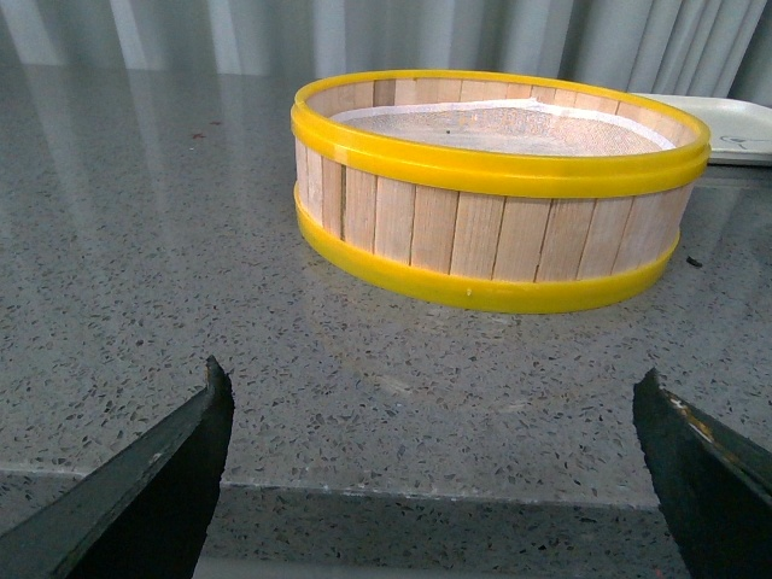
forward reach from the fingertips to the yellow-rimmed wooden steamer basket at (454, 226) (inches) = 4.2
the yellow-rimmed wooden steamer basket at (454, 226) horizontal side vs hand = right
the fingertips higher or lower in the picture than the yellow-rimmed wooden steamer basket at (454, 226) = lower
